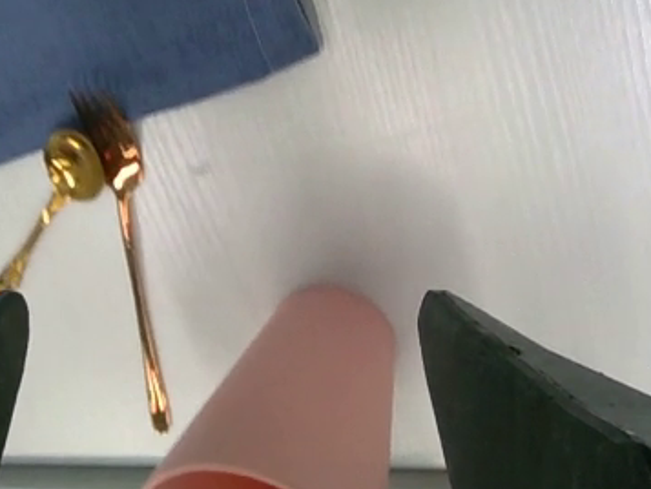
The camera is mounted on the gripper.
to line up with the gripper, the gold spoon @ (70, 156) should go in the frame to the right.
to get centred horizontally in the frame, the fork @ (115, 139) needs to go right.
